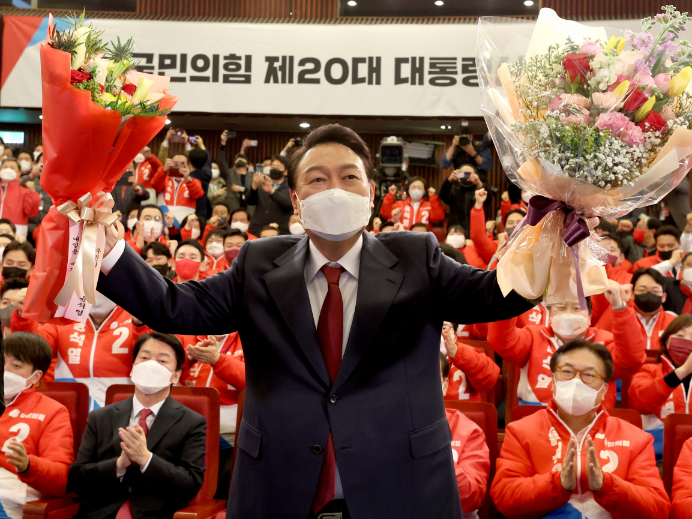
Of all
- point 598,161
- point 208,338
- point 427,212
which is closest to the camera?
point 598,161

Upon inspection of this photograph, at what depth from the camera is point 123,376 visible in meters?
3.59

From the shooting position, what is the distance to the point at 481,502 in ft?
8.44

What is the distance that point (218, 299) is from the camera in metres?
1.40

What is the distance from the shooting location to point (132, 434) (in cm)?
257

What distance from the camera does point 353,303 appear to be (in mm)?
1374

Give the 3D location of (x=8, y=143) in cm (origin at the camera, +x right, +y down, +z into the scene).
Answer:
(-536, -184, 1092)

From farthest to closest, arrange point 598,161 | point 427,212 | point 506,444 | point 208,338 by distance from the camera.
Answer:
1. point 427,212
2. point 208,338
3. point 506,444
4. point 598,161

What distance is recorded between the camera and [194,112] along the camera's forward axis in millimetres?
8130

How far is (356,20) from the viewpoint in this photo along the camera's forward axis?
8515mm

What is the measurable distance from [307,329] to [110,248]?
1.30ft

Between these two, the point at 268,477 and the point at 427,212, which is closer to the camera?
the point at 268,477

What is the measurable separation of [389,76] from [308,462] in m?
7.13

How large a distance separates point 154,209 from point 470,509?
14.2 feet

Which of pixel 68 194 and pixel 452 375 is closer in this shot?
pixel 68 194

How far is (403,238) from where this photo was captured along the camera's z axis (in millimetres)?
1455

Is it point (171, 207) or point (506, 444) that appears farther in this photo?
point (171, 207)

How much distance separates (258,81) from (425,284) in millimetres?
7111

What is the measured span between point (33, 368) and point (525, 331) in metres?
2.33

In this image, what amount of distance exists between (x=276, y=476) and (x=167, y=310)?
1.23 feet

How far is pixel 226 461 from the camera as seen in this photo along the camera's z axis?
3254mm

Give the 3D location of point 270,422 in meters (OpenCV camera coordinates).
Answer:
(-0.14, 0.31, 1.30)

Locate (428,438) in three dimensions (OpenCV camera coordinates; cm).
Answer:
(16, 34, 129)
